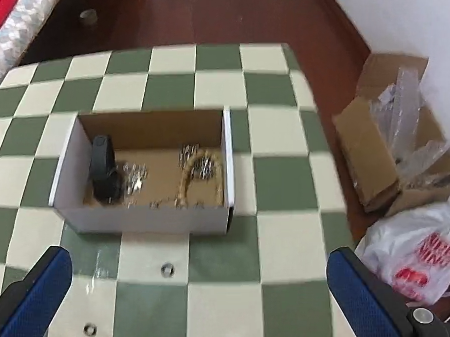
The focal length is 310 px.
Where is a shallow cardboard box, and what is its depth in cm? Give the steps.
Position in the image: (149, 138)
Edges: (141, 111), (141, 232)
Apparent span = 232 - 111 = 121 px
Actual span ≈ 13.4 cm
Distance from the camera = focal length × actual span / apparent span = 310 × 13.4 / 121 = 34.3 cm
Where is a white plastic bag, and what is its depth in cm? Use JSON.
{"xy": [413, 249], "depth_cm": 57.1}
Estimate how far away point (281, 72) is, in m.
0.468
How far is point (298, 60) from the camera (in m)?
1.161
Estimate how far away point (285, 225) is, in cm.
33.0
